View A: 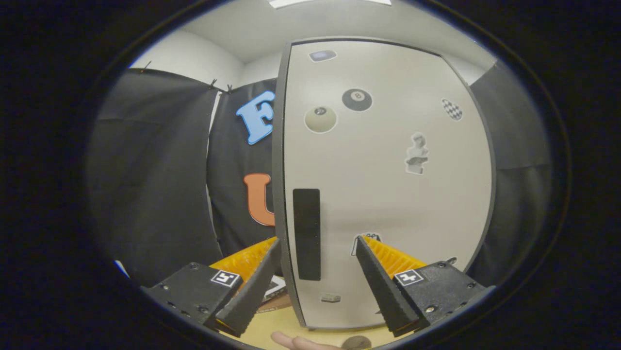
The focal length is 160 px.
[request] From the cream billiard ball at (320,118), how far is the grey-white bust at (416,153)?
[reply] 148 mm
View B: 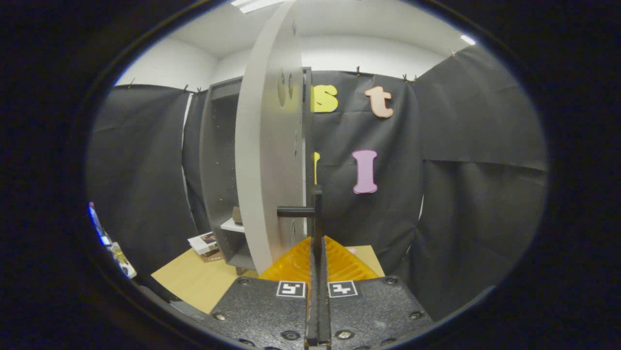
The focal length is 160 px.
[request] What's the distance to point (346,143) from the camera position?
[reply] 1007 mm
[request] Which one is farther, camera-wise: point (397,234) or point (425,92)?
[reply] Point (397,234)
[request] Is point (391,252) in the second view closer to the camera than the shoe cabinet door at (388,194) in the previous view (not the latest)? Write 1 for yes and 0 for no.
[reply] 0
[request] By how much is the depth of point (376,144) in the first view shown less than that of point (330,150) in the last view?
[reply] 829 mm
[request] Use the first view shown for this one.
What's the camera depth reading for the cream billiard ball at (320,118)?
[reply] 210 mm
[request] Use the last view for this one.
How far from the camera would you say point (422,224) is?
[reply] 997 mm
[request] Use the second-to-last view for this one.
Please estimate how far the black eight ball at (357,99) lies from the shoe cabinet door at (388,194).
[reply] 162 mm
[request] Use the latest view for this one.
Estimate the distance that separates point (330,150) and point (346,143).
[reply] 118 mm
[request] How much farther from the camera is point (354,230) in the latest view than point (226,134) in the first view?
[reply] 163 mm
